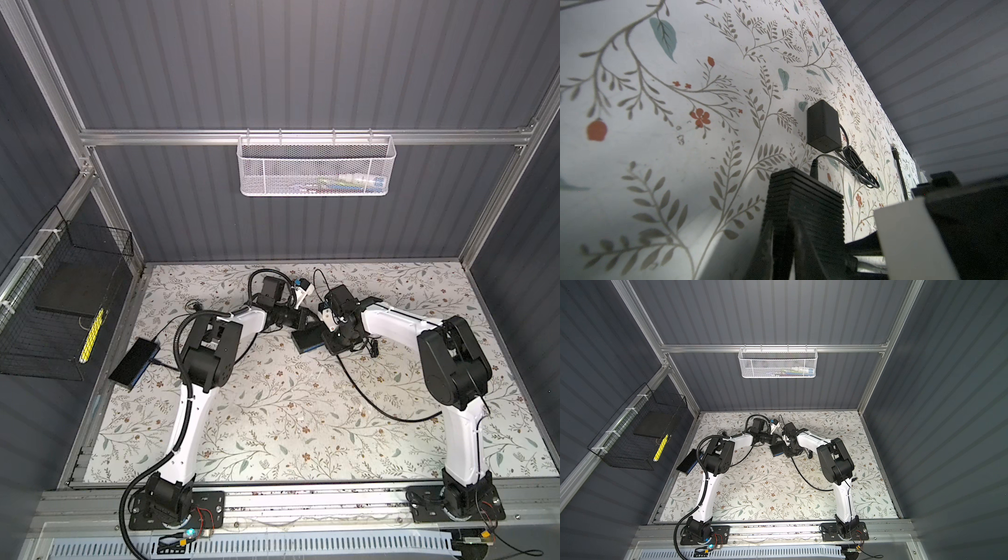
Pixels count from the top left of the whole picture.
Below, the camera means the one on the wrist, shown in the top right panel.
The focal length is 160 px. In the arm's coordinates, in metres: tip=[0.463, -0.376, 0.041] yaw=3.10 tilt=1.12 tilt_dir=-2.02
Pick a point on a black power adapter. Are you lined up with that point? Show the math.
Black power adapter: at (823, 125)
Where the gripper would land, going straight down: (783, 230)
Gap right in the picture ≈ 0.055 m
Gap up in the picture ≈ 0.093 m
Picture right, in the arm's axes = (cos(yaw), sin(yaw)) = (cos(3.10), sin(3.10)) = (-0.999, 0.042)
Picture up, in the arm's axes = (-sin(yaw), cos(yaw)) = (-0.042, -0.999)
Move = gap right * picture right + gap up * picture up = 0.055 * (-0.999, 0.042) + 0.093 * (-0.042, -0.999) = (-0.059, -0.091) m
Goal = tip + move = (0.463, -0.376) + (-0.059, -0.091) = (0.404, -0.467) m
Length of the move = sqrt((-0.059)^2 + (-0.091)^2) = 0.108 m
Lined up (within 0.02 m)? 0.108 >= 0.02, so no
